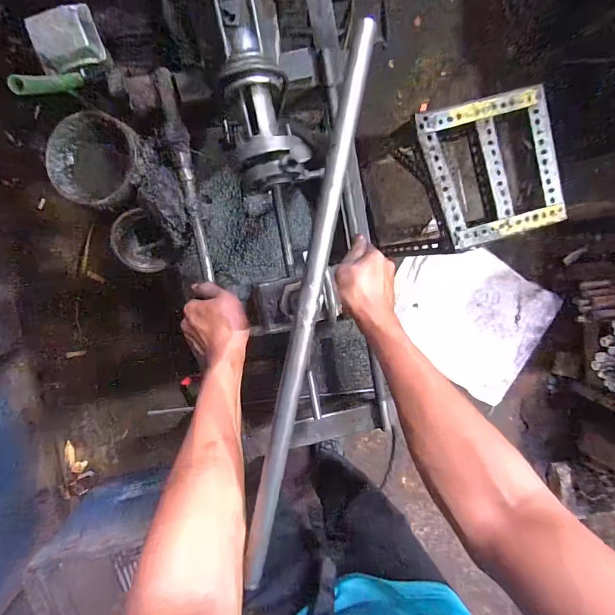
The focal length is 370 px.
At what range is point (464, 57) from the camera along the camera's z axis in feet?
3.678

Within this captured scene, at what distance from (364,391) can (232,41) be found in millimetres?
495

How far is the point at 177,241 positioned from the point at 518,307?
119.1cm

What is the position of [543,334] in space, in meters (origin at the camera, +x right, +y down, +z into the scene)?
(0.826, 0.095, 1.300)

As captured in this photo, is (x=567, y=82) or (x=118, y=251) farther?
(x=567, y=82)

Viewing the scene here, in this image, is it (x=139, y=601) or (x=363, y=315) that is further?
(x=363, y=315)

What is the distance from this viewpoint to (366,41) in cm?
30.5

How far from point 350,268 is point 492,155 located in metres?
0.424

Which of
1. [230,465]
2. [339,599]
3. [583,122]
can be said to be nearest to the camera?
[230,465]

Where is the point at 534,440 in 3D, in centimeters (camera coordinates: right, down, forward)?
(84.9, 49.7, 138.7)

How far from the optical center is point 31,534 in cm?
107.9

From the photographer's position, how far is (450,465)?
32.0 centimetres

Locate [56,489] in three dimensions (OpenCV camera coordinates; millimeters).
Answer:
(-783, 568, 1158)

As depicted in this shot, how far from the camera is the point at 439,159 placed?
0.662 metres

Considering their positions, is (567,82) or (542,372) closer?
(567,82)

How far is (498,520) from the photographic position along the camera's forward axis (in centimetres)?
27.6

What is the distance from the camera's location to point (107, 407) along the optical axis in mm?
1253

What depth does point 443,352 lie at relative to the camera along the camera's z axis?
51.67 inches

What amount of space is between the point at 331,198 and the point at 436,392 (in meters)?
0.213

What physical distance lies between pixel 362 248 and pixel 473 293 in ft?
3.095

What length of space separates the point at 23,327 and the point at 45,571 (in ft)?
2.125

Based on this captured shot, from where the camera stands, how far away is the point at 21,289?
110.8 centimetres

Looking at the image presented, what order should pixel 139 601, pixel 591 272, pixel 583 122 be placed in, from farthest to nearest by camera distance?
pixel 591 272
pixel 583 122
pixel 139 601
